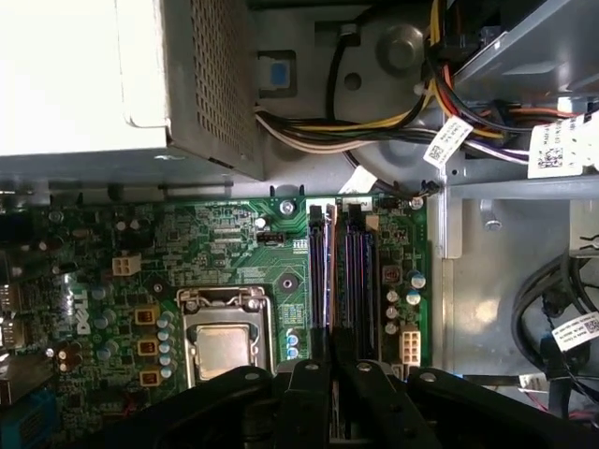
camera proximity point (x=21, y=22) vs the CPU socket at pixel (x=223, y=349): point (x=21, y=22)
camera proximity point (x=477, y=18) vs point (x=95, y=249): point (x=477, y=18)
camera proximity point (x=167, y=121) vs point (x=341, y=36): point (x=167, y=121)
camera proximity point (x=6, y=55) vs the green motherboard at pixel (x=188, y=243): point (x=6, y=55)
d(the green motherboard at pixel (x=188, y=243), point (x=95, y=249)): 54 mm
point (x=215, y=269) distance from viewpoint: 212 mm
